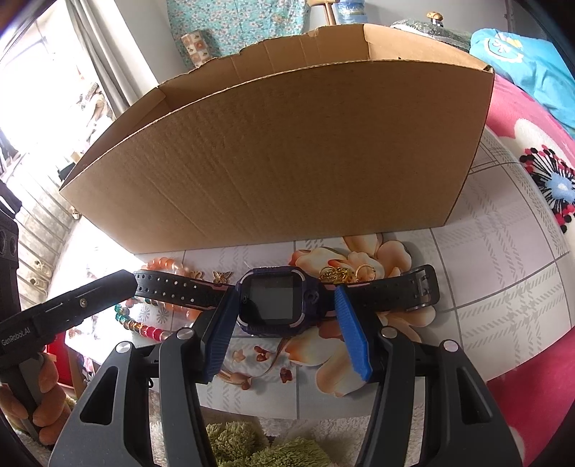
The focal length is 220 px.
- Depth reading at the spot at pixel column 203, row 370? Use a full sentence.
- The spot at pixel column 203, row 370 lies at roughly 6.3 cm from the camera.
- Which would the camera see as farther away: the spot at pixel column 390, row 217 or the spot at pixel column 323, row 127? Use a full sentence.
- Of the spot at pixel column 390, row 217 and the spot at pixel column 323, row 127, the one farther from the camera is the spot at pixel column 390, row 217.
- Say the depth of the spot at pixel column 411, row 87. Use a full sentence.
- Measured from the camera, the spot at pixel column 411, row 87 is 5.5 cm away.
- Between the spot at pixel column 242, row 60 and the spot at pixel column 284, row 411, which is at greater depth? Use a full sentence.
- As for the spot at pixel column 242, row 60 and the spot at pixel column 284, row 411, the farther away is the spot at pixel column 242, row 60.
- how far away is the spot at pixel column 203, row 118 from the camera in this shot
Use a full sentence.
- Looking through the camera, the spot at pixel column 203, row 118 is about 7.3 cm away.
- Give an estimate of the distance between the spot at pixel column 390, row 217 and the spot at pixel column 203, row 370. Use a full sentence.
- Between the spot at pixel column 390, row 217 and the spot at pixel column 203, row 370, the distance is 12.7 cm.
